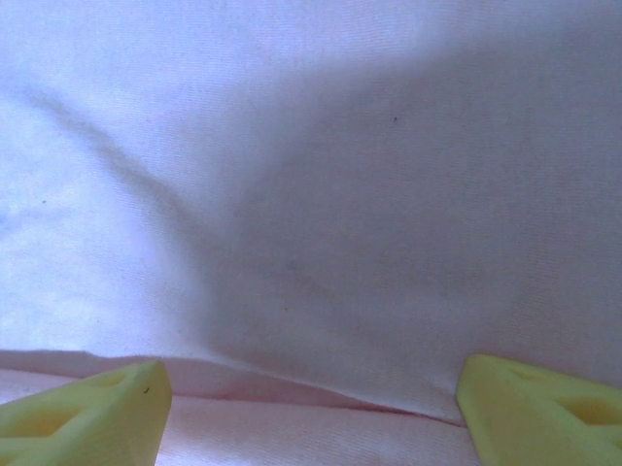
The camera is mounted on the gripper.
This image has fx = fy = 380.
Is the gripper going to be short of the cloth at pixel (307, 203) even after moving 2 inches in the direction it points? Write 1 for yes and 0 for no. 0
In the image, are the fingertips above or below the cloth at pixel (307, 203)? below
